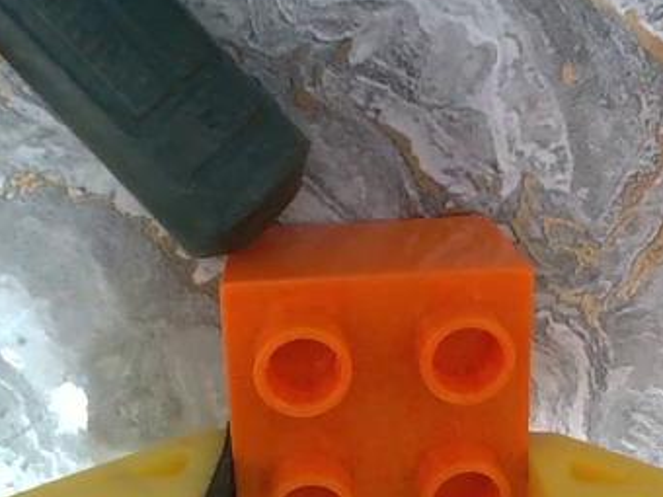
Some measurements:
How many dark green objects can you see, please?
Just one.
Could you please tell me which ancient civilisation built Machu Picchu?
Machu Picchu was built by the Inca civilisation in the 15th century.
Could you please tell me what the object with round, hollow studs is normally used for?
It is a toy building block, normally used for connecting with other blocks to build things.
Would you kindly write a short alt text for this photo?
An orange toy brick sits between yellow gripper fingers beside a dark green object on a grey marbled surface.
The spot at x=646, y=449 is how far from the orange brick near x=377, y=344 (mm)? Reply in plain English.
Approximately 53 millimetres.
